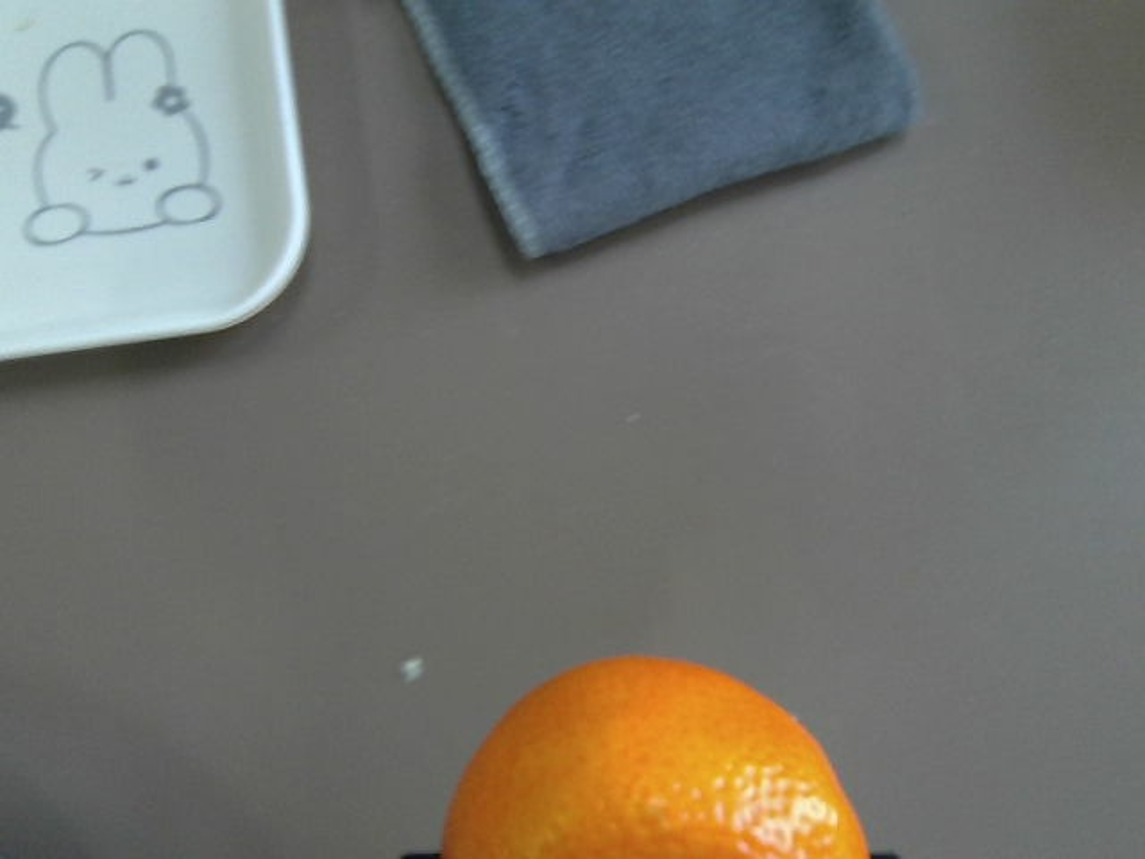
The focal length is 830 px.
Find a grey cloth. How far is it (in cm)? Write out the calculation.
Pixel: (605, 111)
Endpoints: (464, 128), (902, 128)
Span in the image = 902 - 464 = 438 px
Real span ≈ 12.5 cm
Distance = focal length × real span / span in the image = 830 × 12.5 / 438 = 23.7 cm
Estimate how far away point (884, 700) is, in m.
0.232
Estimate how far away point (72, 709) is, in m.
0.242
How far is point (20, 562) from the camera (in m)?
0.246
